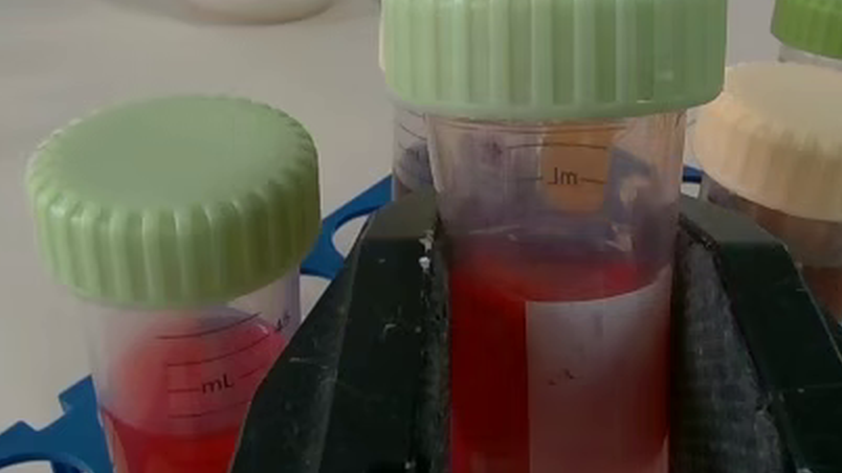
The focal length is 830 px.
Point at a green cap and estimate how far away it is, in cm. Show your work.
Location: (168, 201)
Edges: (33, 209), (317, 195)
Size in pixels = sqrt((317 - 33)^2 + (209 - 195)^2) = 284 px
True size ≈ 3.1 cm
Distance from the camera = focal length * true size / size in pixels = 830 * 3.1 / 284 = 9.1 cm
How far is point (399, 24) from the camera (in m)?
0.079
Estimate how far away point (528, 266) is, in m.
0.082
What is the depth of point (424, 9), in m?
0.075
